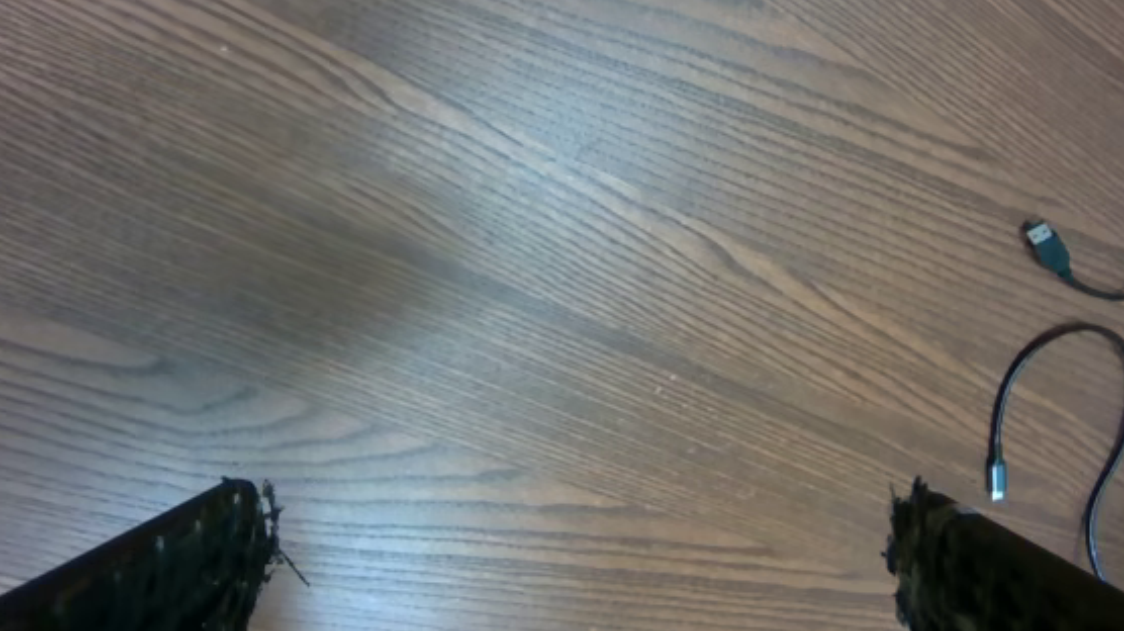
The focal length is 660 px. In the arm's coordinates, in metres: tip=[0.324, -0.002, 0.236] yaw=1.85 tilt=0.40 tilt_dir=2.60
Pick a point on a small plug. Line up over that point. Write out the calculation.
Small plug: pixel (1048, 247)
Going straight down, the gripper lands at: (440, 265)
Gap right in the image ~ 0.386 m
Gap up in the image ~ 0.000 m
Image right, in the arm's axes = (cos(yaw), sin(yaw)) = (cos(1.85), sin(1.85)) = (-0.276, 0.961)
Image up, in the arm's axes = (-sin(yaw), cos(yaw)) = (-0.961, -0.276)
Move = gap right * image right + gap up * image up = 0.386 * (-0.276, 0.961) + 0.000 * (-0.961, -0.276) = (-0.107, 0.371) m
Goal = tip + move = (0.324, -0.002) + (-0.107, 0.371) = (0.217, 0.369) m
Distance to move = sqrt((-0.107)**2 + 0.371**2) = 0.386 m
Already lined up (within 0.02 m)? 0.386 >= 0.02, so no
